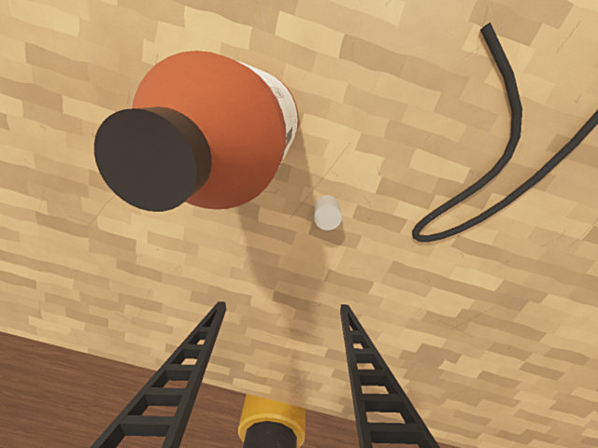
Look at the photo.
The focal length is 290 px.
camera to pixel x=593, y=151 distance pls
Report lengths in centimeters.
23.1 centimeters.
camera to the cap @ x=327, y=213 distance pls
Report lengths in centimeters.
23.9 centimeters.
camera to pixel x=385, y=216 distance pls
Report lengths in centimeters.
26.4 centimeters.
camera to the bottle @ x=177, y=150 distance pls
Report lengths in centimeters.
8.1 centimeters.
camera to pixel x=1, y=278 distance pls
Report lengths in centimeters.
32.2 centimeters.
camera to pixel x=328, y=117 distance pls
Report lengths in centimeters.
23.2 centimeters.
